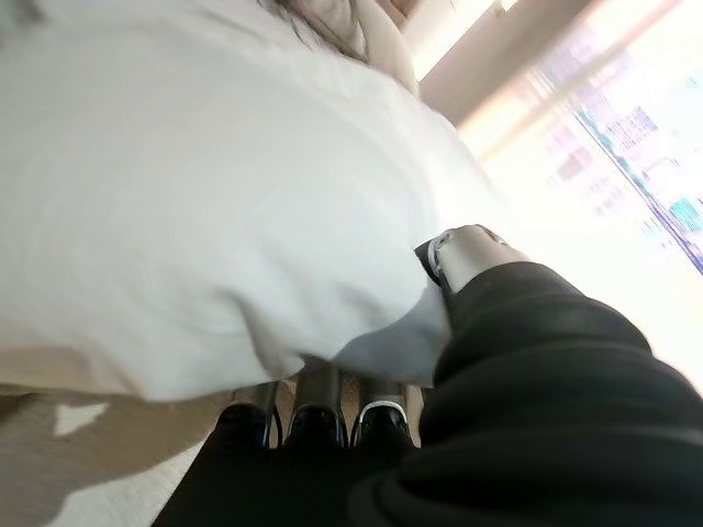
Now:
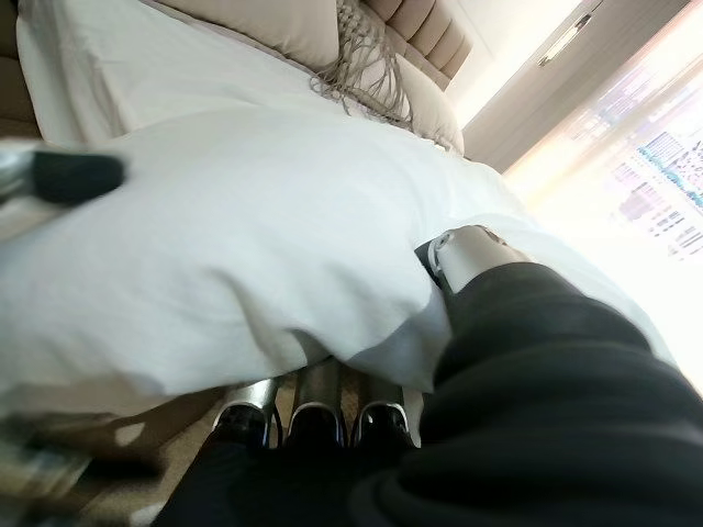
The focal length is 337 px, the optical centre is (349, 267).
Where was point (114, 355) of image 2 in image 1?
moved
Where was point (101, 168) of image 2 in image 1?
moved
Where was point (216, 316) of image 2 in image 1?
moved
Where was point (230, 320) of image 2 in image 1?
moved
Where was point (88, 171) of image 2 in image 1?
moved
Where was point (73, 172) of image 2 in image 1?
moved
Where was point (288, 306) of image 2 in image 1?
moved
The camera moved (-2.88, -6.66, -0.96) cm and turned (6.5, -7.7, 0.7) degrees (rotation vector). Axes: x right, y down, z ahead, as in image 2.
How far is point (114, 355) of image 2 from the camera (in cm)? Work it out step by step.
Match in image 1: it moved, so can't triangulate
Depth by eye: about 8.3 cm
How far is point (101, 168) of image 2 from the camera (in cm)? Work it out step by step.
Match in image 1: it moved, so can't triangulate
Depth by eye: about 9.3 cm
